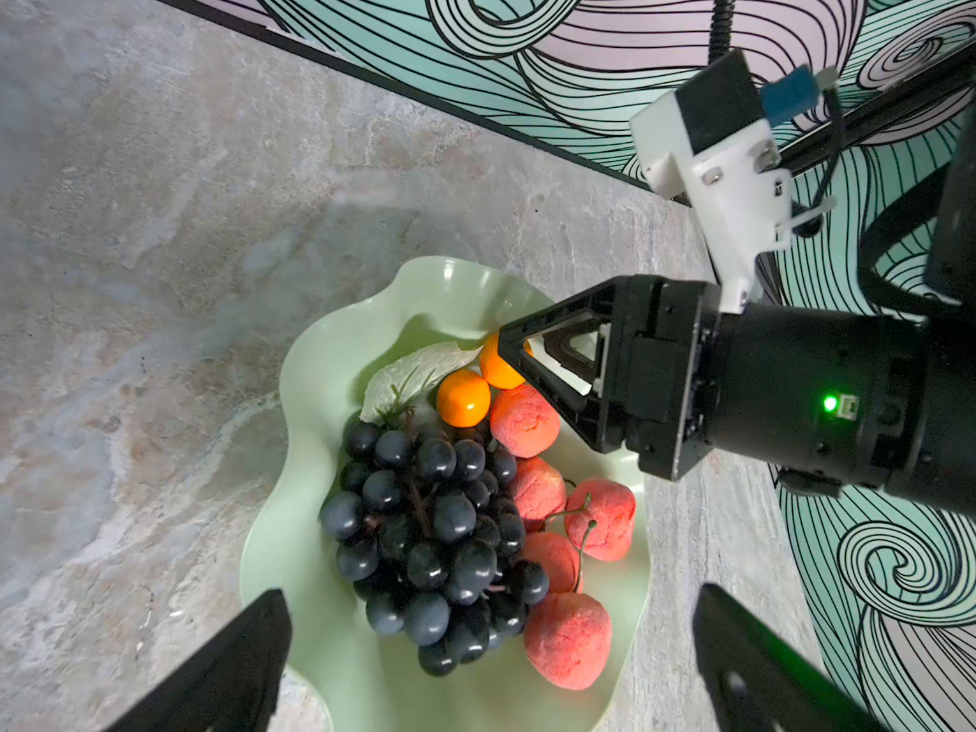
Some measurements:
**Any idea how wide the orange at (462,401) is? A rough figure will do. Reply in plain English.**
Looks like 31 mm.

